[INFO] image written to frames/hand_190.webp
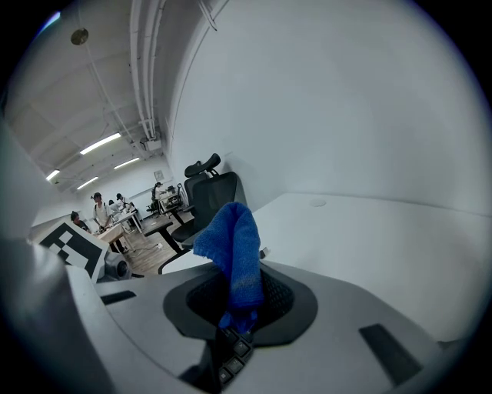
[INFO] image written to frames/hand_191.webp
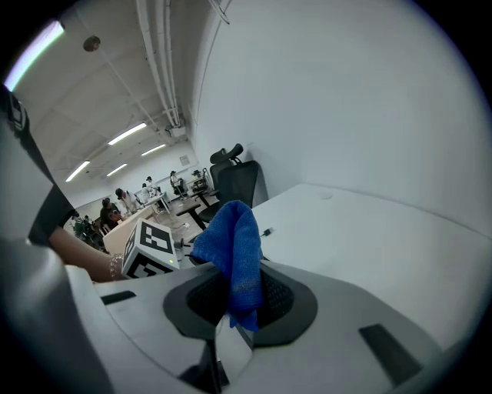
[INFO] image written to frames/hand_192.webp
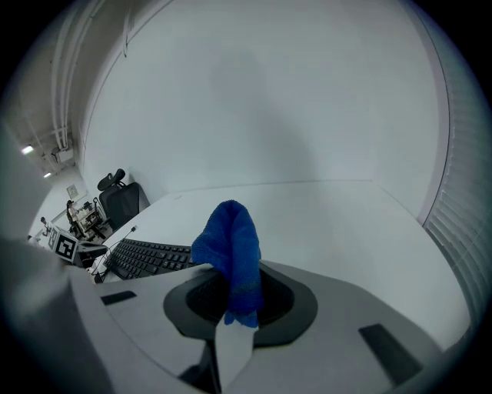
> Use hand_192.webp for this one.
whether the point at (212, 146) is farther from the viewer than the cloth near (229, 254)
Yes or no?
yes
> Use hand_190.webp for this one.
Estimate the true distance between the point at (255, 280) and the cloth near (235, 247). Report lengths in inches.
1.2
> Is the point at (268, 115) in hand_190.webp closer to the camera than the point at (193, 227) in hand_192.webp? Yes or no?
no
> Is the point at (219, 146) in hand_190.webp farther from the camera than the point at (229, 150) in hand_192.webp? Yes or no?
yes
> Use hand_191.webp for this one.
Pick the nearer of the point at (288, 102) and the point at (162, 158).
point at (288, 102)
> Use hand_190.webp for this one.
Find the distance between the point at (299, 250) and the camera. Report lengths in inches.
8.8
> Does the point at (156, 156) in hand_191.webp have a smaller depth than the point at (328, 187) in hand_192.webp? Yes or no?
no
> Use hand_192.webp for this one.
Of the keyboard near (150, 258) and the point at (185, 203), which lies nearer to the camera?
keyboard near (150, 258)
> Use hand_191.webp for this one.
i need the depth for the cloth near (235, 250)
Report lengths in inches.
3.7
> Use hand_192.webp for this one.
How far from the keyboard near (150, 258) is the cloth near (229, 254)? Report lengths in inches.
10.4
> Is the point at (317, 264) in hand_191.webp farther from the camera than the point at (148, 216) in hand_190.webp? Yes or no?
no
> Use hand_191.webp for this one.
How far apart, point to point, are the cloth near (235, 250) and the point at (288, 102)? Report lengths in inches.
25.1
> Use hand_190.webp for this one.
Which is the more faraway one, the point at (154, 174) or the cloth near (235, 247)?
point at (154, 174)
